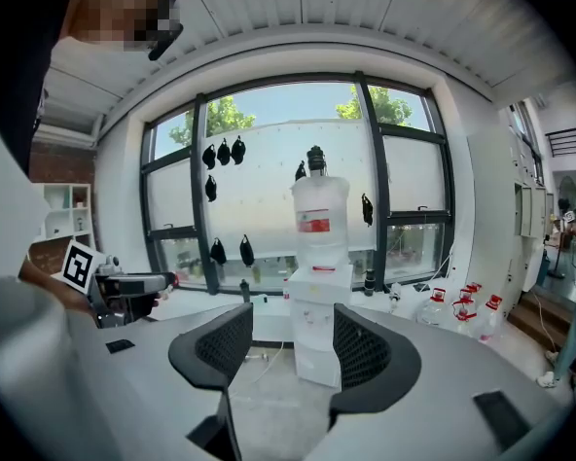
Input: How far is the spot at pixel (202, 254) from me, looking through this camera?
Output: about 1.34 m
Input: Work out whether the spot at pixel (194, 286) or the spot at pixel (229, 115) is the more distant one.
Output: the spot at pixel (194, 286)
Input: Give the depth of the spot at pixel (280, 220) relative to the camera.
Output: about 1.32 m
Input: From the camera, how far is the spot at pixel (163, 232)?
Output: about 1.40 m
